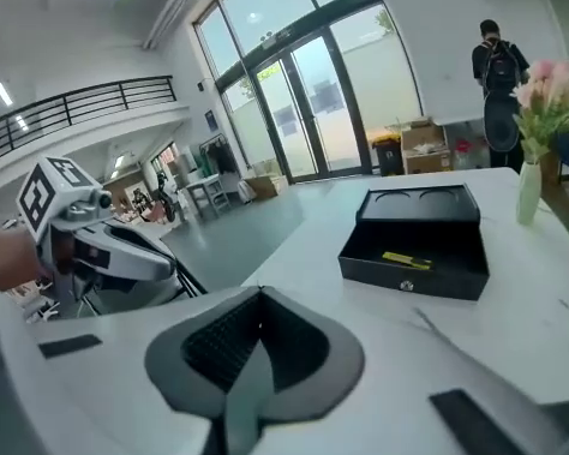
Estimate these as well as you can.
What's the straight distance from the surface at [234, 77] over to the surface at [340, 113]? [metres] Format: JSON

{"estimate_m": 2.26}

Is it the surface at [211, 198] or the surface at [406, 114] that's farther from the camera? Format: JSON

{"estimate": "surface at [211, 198]"}

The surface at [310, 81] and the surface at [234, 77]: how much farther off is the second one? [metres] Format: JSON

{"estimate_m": 0.40}

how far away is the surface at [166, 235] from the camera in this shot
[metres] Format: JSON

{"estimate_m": 3.51}

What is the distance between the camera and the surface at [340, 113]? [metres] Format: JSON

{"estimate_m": 2.53}

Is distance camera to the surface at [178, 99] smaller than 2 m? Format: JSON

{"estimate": false}

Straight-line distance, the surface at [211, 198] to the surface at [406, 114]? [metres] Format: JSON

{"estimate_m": 3.57}

